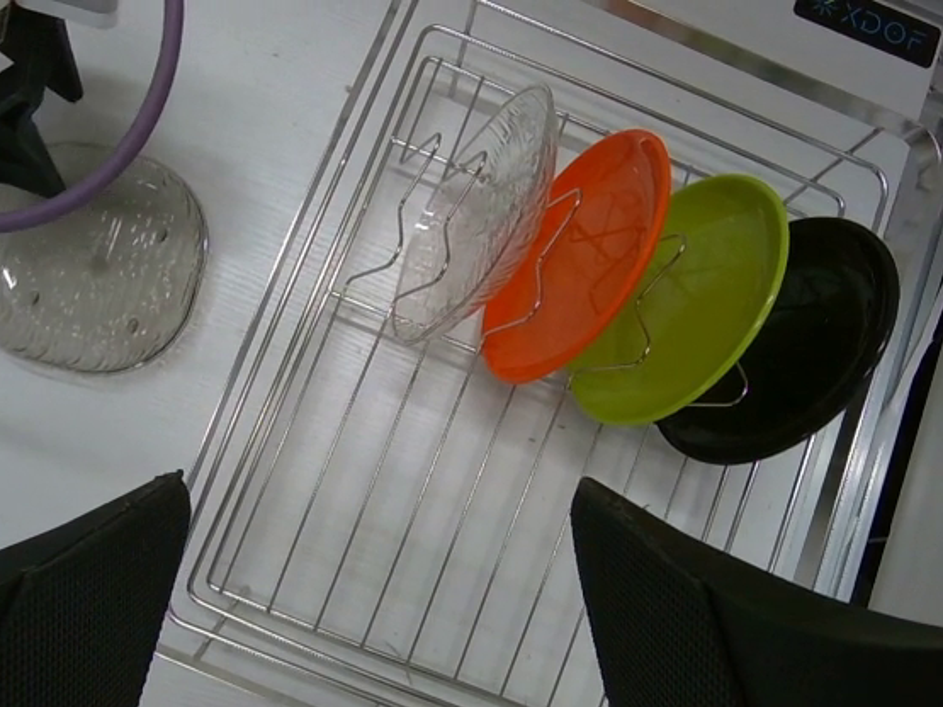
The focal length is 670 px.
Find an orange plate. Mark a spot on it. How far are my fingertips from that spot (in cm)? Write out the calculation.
Where the fingertips would meet: at (378, 492), depth ≈ 14.9 cm
Orange plate: at (593, 238), depth ≈ 35.5 cm
Ahead = object depth − fingertip depth = 35.5 − 14.9 = 20.6 cm
Right of the fingertips ≈ 10.6 cm
Down from the fingertips ≈ -11.2 cm
Distance = √(ahead² + right² + down²) = √(20.6² + 10.6² + (-11.2)²) = 25.7 cm
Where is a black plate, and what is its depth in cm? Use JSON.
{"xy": [797, 340], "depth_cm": 34.5}
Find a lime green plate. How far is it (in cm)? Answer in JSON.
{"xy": [695, 306], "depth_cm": 34.8}
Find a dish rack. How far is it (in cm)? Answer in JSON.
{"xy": [359, 673], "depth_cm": 41.9}
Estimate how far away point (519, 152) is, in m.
0.339
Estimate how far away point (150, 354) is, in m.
0.422
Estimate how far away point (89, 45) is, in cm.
44.1
